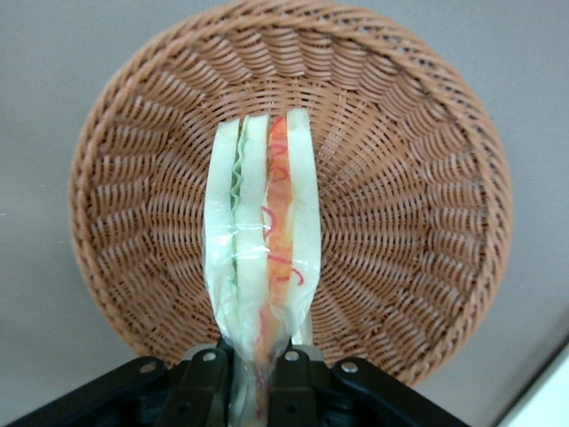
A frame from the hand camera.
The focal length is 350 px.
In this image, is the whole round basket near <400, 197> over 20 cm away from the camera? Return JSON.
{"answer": true}
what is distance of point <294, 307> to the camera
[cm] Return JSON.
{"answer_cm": 13.0}
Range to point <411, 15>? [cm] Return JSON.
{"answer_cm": 23.4}
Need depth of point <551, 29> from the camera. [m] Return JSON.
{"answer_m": 0.231}
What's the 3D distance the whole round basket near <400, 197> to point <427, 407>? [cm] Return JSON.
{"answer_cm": 18.4}
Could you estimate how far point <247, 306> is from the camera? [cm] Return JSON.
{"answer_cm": 12.9}
